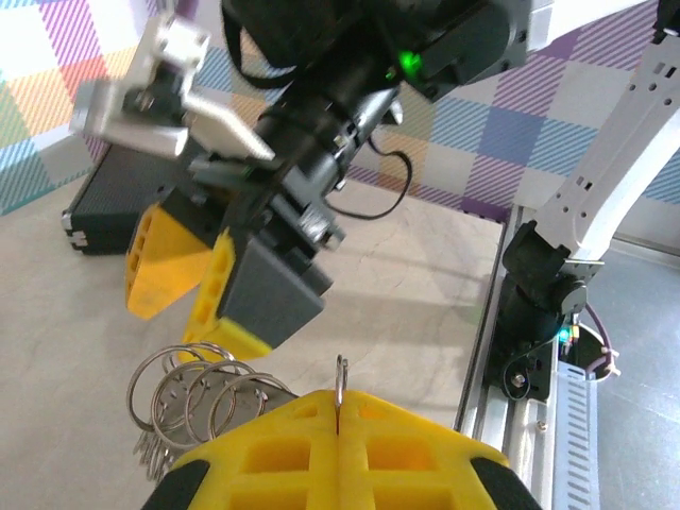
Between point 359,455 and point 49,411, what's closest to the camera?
Point 359,455.

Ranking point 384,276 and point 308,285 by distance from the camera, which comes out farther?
Point 384,276.

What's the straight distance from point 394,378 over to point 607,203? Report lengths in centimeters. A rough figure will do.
27 cm.

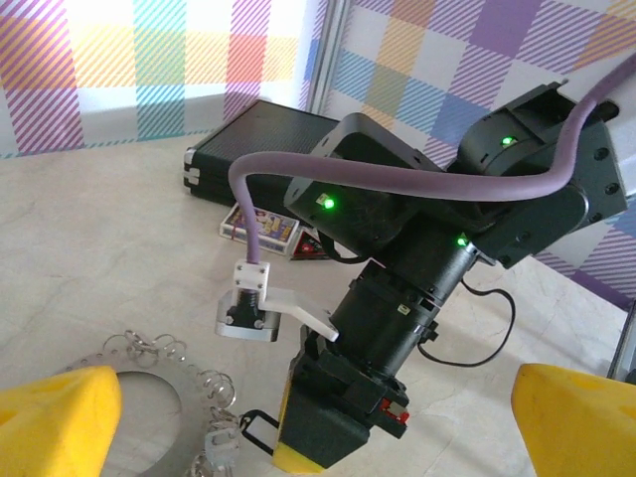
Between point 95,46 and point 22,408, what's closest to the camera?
Point 22,408.

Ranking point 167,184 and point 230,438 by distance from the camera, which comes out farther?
Point 167,184.

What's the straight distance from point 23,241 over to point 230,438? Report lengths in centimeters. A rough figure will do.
31 cm.

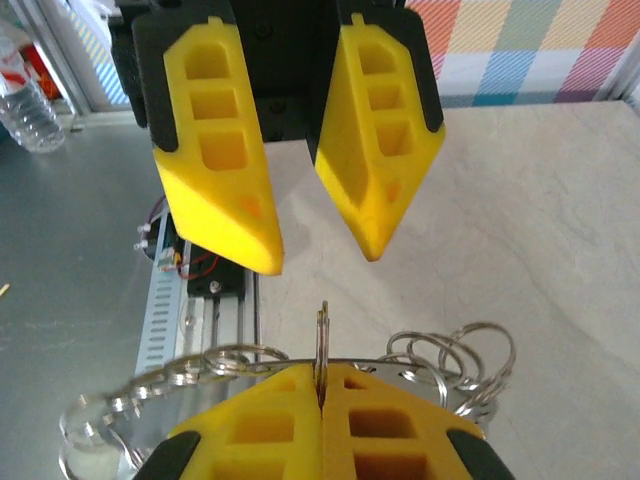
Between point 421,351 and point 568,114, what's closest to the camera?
Point 421,351.

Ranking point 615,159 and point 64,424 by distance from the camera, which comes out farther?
Point 615,159.

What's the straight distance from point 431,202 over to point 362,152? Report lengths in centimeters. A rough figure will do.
51 cm.

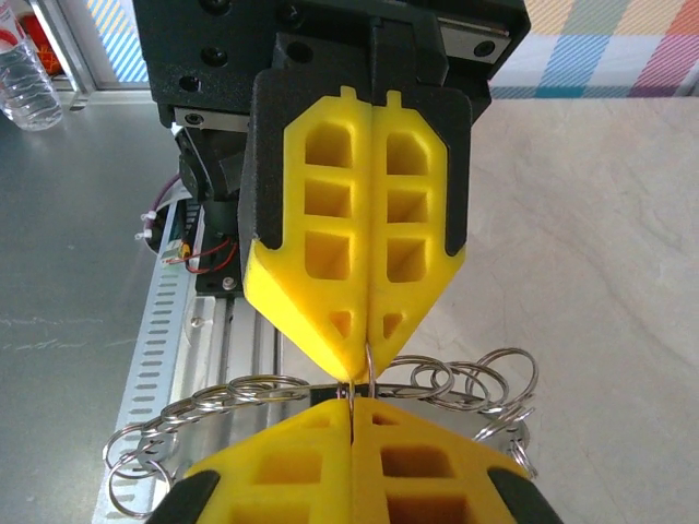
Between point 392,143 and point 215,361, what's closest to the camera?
Point 392,143.

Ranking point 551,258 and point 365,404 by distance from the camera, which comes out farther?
Point 551,258.

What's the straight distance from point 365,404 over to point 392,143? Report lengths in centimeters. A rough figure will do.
6 cm.

